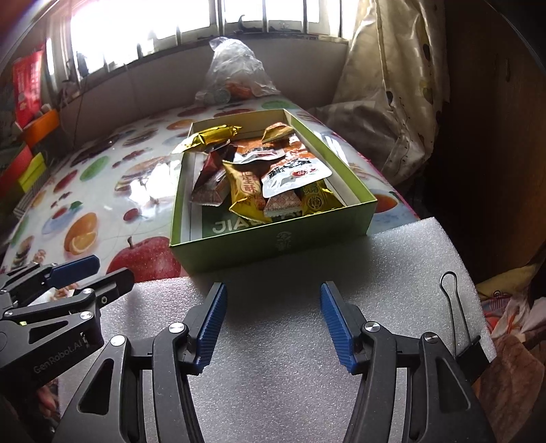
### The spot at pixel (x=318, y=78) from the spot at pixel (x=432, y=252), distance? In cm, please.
72.6 cm.

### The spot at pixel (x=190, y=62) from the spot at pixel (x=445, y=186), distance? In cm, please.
95.4 cm.

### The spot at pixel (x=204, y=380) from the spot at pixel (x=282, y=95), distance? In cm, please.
63.3 cm.

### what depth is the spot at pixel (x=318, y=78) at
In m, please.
0.589 m.

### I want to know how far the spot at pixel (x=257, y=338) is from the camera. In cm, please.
11.2 cm.

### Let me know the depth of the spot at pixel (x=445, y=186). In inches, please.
21.3 in.

